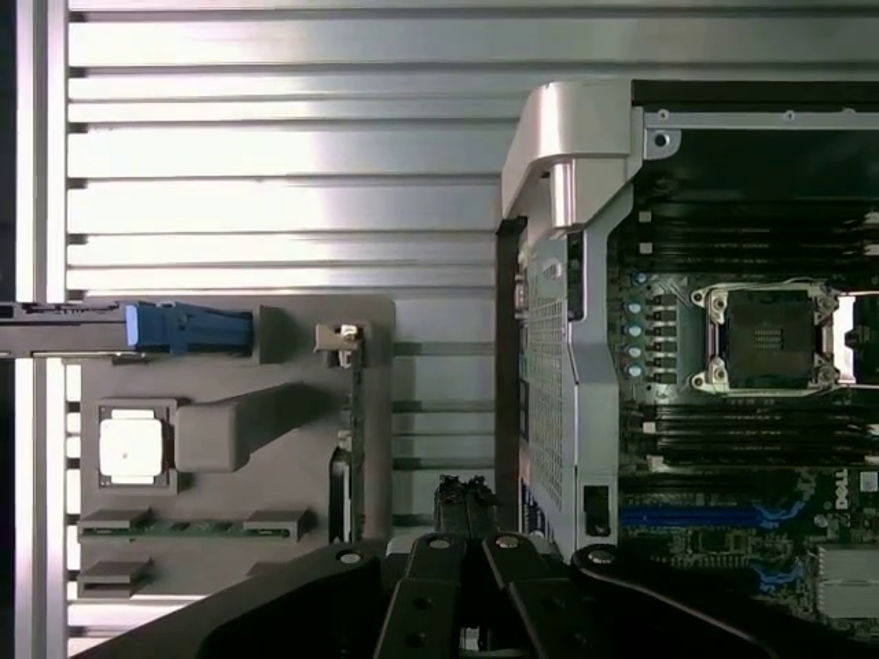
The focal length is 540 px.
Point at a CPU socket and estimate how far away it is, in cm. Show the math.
Location: (771, 330)
Edges: (708, 339), (831, 339)
Span in pixels = 831 - 708 = 123 px
Physical span ~ 8.0 cm
Depth = focal length * physical span / span in pixels = 540 * 8.0 / 123 = 35.1 cm
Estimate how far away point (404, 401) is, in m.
0.380
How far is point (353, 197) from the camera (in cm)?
38.1
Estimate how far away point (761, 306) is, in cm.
35.5
